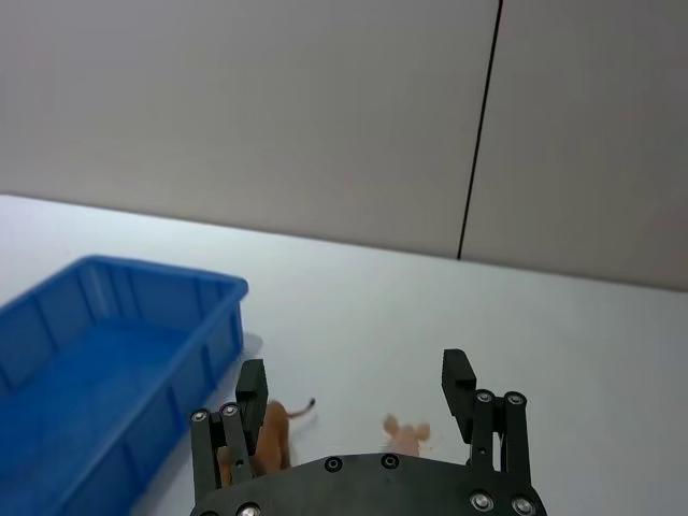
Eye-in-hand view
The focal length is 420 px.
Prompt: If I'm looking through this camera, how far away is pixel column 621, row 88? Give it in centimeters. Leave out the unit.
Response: 42.8

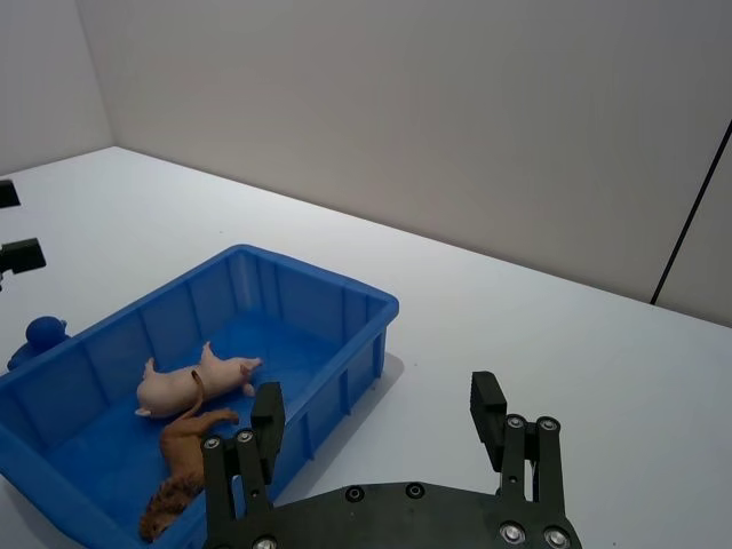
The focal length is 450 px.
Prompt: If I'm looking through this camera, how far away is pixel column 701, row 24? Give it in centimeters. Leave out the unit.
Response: 36.0

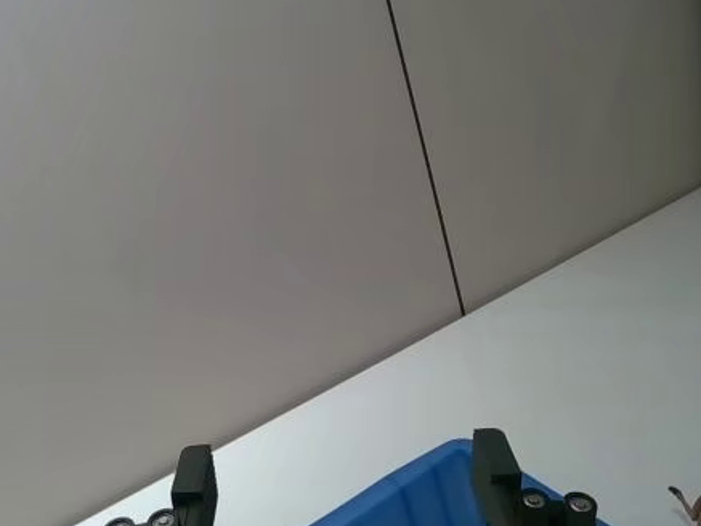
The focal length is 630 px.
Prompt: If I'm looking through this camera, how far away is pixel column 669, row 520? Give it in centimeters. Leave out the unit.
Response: 36.9

